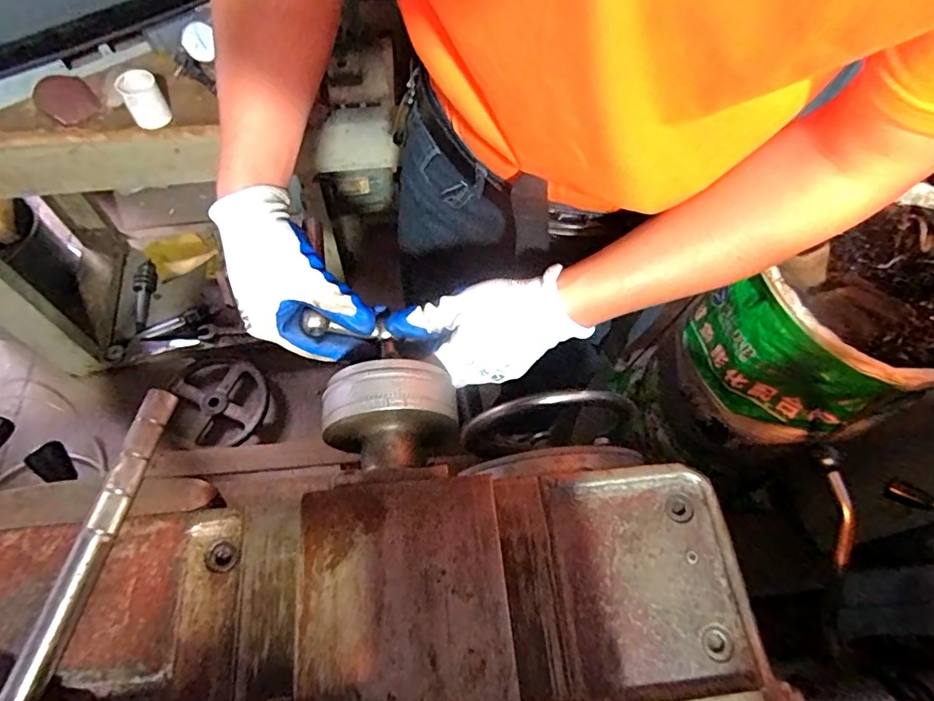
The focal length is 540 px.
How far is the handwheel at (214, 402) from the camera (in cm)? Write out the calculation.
Endpoints: (171, 389), (269, 389)
Actual size ≈ 25.5 cm
Size in pixels = 269 − 171 = 98 px
Distance = focal length × actual size / size in pixels = 540 × 25.5 / 98 = 140.5 cm
